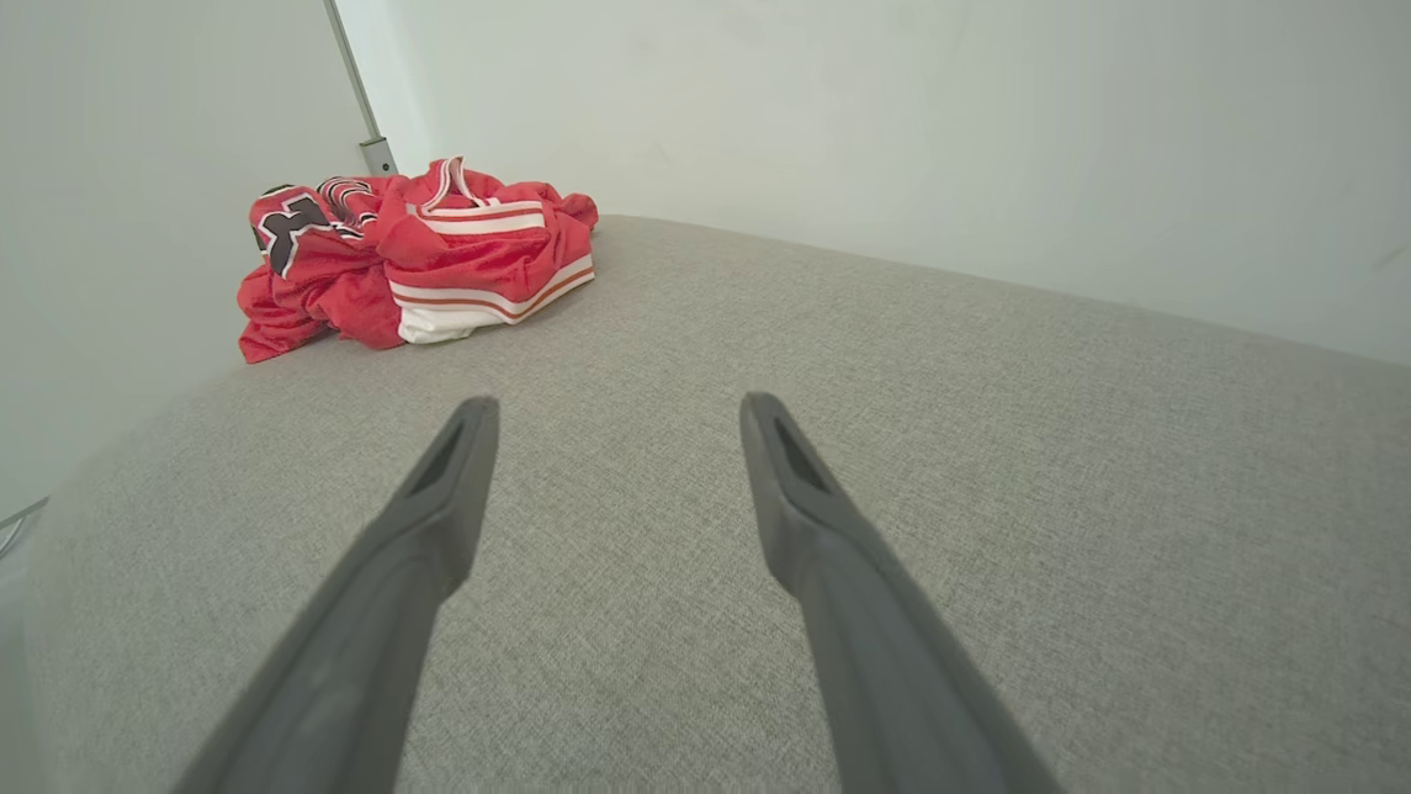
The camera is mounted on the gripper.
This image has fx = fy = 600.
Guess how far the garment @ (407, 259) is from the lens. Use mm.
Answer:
344
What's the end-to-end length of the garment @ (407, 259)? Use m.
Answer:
0.261
